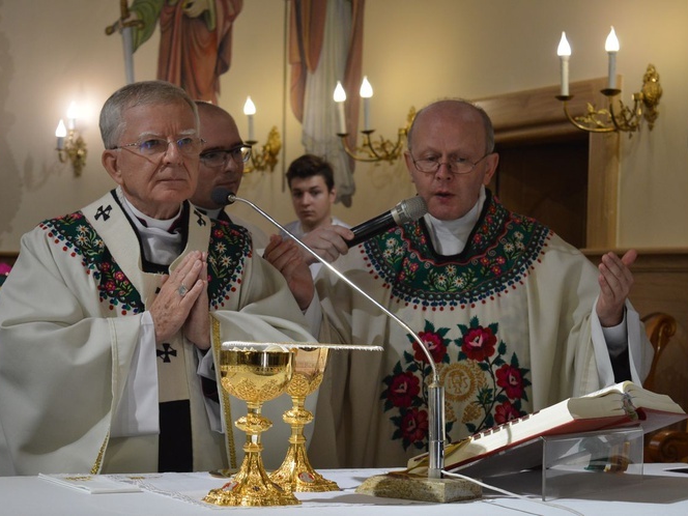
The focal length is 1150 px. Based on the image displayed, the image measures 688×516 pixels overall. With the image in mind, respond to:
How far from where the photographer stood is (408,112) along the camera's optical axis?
769 centimetres

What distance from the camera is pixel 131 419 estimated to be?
9.33 feet

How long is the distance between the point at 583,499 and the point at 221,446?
3.81ft

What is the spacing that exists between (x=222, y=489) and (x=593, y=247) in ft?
14.8

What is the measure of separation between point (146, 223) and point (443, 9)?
479 centimetres

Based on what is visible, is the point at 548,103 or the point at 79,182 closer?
the point at 548,103

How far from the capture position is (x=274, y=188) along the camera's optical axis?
341 inches

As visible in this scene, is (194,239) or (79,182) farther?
(79,182)

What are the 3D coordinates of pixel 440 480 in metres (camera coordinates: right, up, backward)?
(0.18, -0.41, -2.13)

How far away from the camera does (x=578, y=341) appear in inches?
136

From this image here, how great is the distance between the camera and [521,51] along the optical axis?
22.5 ft

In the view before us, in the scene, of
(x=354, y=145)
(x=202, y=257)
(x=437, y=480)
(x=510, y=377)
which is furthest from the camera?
(x=354, y=145)

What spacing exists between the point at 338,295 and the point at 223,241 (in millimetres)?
540

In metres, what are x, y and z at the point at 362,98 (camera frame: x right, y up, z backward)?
(0.13, 1.12, -8.07)

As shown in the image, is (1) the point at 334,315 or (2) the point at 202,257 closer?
(2) the point at 202,257

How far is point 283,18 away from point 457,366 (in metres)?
5.67

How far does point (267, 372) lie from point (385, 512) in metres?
0.32

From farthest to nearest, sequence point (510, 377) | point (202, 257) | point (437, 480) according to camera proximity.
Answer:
point (510, 377) → point (202, 257) → point (437, 480)

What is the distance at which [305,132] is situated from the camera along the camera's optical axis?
847 centimetres

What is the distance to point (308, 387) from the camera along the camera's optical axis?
2259mm

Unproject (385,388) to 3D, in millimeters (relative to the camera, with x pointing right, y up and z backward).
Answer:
(132, -411, -3629)

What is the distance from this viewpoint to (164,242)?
314 centimetres

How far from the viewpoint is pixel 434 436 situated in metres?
2.18
